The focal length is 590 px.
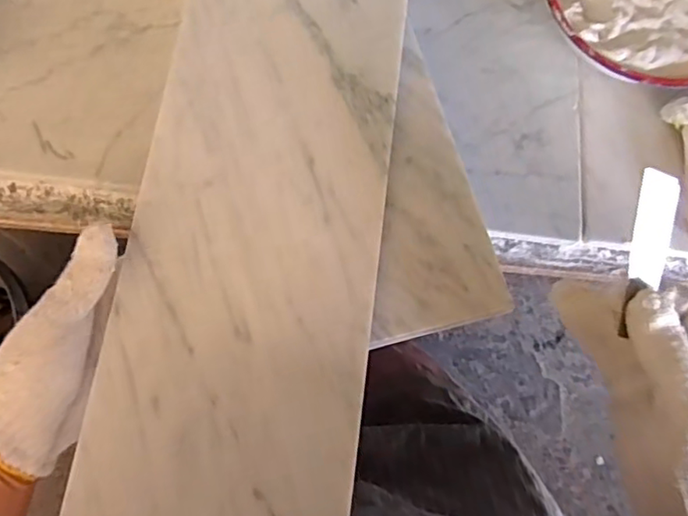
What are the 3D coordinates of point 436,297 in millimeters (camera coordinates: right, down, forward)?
(56, 24, 372)

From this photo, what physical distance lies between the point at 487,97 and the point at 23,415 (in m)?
0.398

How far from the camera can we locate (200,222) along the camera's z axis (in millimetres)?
356

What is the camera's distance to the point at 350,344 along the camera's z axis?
34.8 cm

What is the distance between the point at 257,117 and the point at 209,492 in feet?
0.743

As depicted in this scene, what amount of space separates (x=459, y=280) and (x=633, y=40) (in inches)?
9.41

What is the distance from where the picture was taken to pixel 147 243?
0.349 meters

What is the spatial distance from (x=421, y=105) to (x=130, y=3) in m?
0.262

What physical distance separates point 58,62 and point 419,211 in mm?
312

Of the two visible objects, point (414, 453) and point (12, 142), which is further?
point (414, 453)

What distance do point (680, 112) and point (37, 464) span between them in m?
0.494

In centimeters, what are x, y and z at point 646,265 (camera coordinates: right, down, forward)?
(15.4, 0.3, 31.9)

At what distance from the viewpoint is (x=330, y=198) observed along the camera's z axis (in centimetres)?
36.9

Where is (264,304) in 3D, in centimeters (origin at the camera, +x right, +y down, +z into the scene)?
(-4.8, 2.7, 34.9)

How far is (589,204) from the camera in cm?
46.5

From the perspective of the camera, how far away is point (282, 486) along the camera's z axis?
323 millimetres

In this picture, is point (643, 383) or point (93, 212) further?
point (93, 212)

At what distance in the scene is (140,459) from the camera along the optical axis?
319 millimetres

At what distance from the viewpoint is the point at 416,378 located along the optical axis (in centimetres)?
61.4

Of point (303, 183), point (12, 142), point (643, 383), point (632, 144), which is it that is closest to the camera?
point (643, 383)

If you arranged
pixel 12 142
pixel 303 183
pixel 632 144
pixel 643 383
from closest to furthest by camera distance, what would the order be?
pixel 643 383
pixel 303 183
pixel 12 142
pixel 632 144

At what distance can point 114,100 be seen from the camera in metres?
0.446

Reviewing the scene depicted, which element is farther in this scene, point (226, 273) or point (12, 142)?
point (12, 142)
